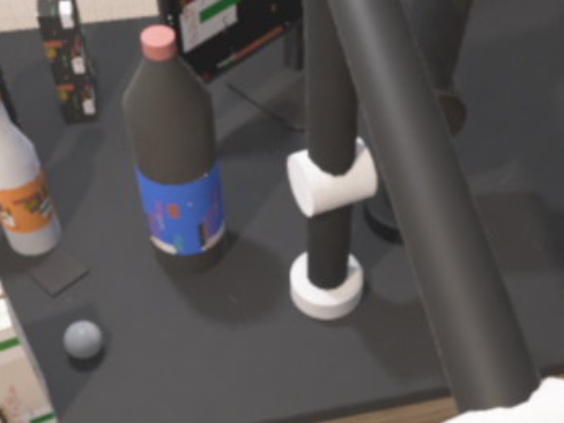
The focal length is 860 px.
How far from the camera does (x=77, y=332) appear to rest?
0.93 metres

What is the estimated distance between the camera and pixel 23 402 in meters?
0.85

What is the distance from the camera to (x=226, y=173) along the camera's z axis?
1133 millimetres

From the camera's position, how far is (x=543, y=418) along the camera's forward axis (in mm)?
417

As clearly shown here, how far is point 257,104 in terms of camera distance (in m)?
1.21

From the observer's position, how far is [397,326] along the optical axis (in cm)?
97.5

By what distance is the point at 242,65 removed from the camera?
1.26m
